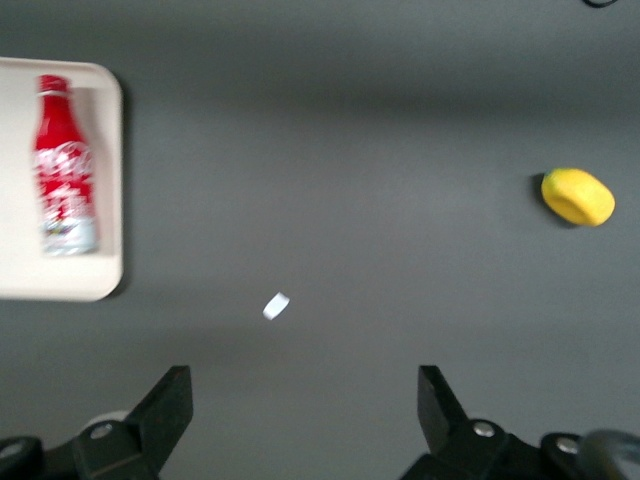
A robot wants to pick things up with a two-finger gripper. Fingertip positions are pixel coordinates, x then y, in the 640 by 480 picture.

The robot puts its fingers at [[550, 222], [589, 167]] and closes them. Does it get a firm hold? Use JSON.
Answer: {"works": true}

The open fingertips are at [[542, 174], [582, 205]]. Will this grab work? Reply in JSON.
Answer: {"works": false, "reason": "finger_hits_object"}

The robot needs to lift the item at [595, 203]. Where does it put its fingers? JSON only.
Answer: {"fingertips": [[563, 227], [579, 167]]}

